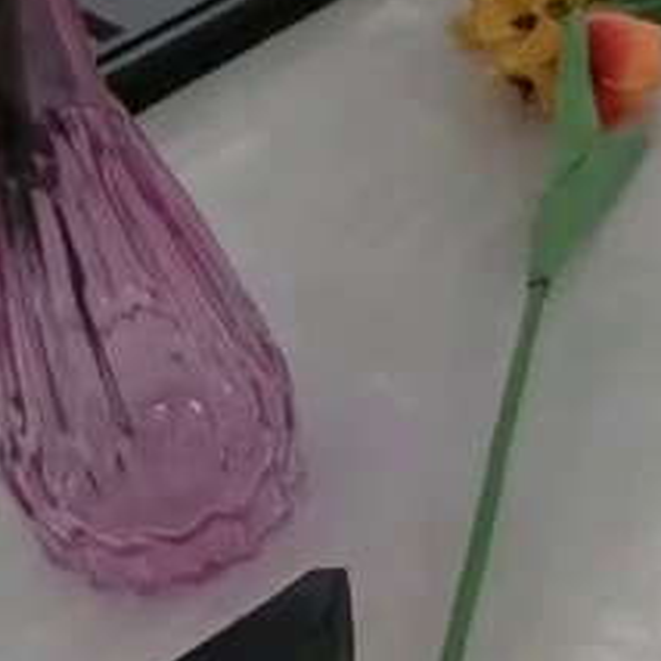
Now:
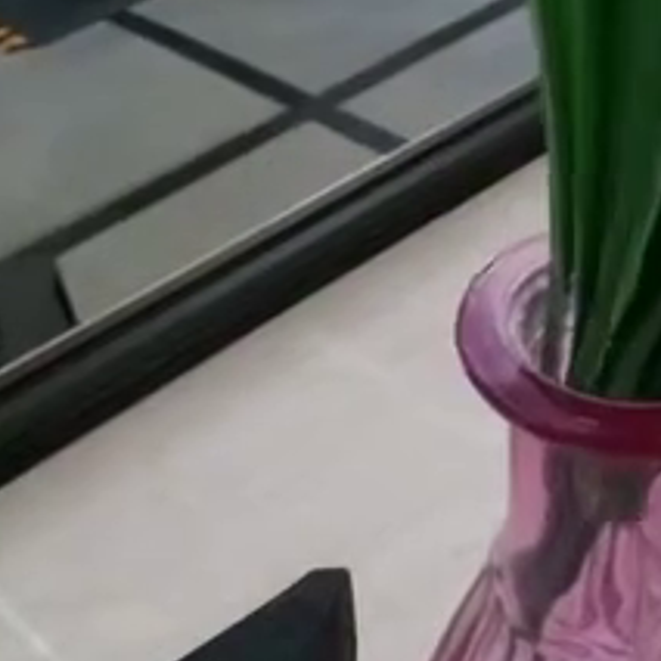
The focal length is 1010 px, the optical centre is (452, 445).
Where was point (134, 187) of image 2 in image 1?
out of view
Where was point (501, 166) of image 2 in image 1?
[217, 48]
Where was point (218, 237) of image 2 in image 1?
hidden
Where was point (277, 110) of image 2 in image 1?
hidden
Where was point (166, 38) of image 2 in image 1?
out of view
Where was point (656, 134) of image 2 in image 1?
moved
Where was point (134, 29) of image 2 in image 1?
out of view
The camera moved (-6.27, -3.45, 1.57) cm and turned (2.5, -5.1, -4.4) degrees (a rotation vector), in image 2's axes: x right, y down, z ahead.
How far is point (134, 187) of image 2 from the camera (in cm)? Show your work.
Match in image 1: out of view, so can't triangulate
Depth by eye ~ 189.7 cm
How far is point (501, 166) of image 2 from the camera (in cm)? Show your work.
Match in image 1: (217, 48)
Lens distortion: small
With the camera's turn undone = (217, 48) rotated by (-2.5, 5.1, 4.4) degrees = (341, 91)
Disparity in x = 341 - 501 = -160 px
Pixels from centre = 341 - 452 = -111 px
Depth = (focal length * move right - pixels from centre * move ahead) / disparity = (1010 * (-6.27) - (-111) * 1.57) / (-160) = (-6332.7 - (-174.27)) / (-160) = -6158.43 / (-160) = 38.5 cm
